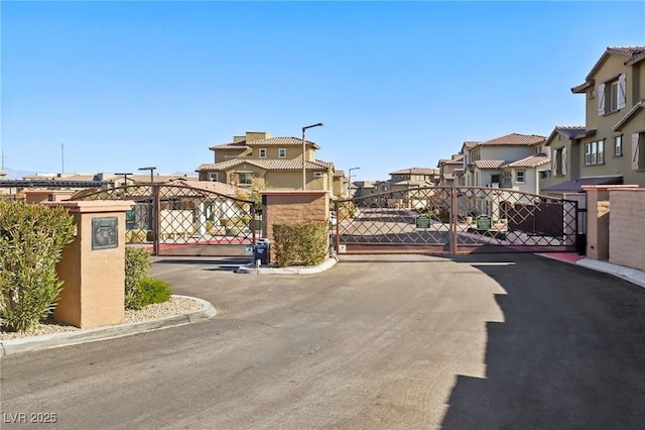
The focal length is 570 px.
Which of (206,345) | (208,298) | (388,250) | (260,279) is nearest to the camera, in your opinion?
(206,345)

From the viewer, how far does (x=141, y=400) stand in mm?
5984

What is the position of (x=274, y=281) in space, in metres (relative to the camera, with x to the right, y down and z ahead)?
(-1.27, 1.75, 15.12)

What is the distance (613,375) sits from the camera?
22.7 feet

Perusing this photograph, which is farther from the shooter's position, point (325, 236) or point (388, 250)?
point (388, 250)

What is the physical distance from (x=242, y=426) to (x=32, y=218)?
5012 millimetres

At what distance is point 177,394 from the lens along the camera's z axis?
618 cm

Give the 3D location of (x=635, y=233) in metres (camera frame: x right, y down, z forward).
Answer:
(9.04, 0.54, 16.47)

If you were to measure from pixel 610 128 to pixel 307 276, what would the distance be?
2513 centimetres

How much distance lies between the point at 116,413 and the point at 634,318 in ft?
29.6

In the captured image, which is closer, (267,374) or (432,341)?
(267,374)

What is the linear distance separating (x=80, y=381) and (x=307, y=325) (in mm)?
4048

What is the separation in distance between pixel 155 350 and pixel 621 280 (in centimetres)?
1271

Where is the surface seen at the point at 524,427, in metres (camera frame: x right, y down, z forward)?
(1.90, 1.99, 5.36)

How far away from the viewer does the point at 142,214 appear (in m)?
34.9

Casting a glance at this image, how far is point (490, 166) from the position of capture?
195ft

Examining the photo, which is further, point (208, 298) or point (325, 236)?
point (325, 236)

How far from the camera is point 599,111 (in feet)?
114

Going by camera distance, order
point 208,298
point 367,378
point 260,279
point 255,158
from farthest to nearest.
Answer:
point 255,158 → point 260,279 → point 208,298 → point 367,378

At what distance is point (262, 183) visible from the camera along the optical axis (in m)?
62.2

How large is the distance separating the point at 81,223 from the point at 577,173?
118 ft

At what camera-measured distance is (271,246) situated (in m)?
18.5

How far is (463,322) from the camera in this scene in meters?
9.91
